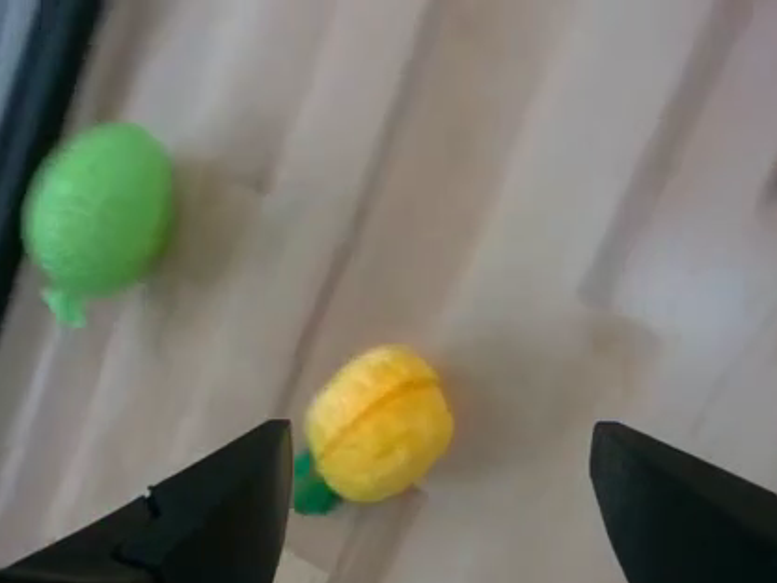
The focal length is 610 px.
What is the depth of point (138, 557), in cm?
5.9
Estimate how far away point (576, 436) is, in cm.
23.8
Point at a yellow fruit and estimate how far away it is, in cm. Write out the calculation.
Location: (377, 425)
Endpoints: (304, 438), (451, 410)
Size in the image = sqrt((451 - 304)**2 + (438 - 410)**2) = 150 px
True size ~ 5.5 cm
Distance = focal length * true size / size in the image = 610 * 5.5 / 150 = 22.4 cm
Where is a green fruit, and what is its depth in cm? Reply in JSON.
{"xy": [99, 215], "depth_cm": 21.7}
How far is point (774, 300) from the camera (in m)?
0.221
